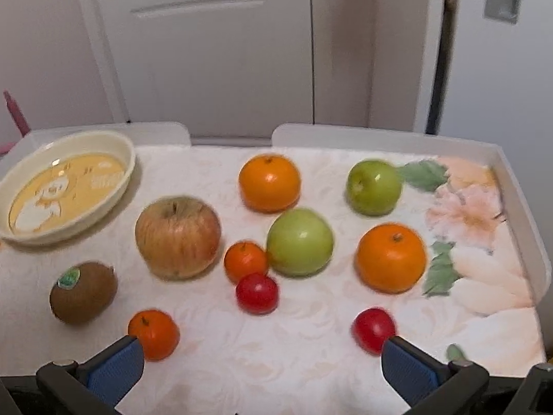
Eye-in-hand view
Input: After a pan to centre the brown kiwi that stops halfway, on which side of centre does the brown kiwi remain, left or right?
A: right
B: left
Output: B
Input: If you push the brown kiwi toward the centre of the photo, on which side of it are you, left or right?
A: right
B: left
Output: B
